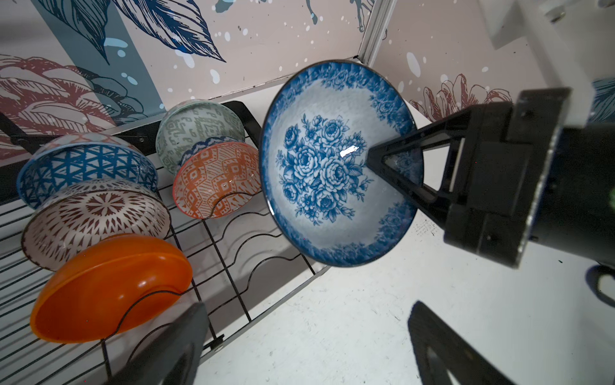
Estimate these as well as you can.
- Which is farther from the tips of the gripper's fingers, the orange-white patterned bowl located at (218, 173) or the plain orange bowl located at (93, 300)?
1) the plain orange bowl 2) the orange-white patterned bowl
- 2
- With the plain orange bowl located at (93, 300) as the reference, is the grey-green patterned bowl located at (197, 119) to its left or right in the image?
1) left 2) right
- 2
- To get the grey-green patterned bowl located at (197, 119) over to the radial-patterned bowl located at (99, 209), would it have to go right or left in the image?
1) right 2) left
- 2
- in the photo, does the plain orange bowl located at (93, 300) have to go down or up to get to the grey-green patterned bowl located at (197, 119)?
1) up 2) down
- 1
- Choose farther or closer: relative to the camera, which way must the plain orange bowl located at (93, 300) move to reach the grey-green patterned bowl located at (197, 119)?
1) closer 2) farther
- 2
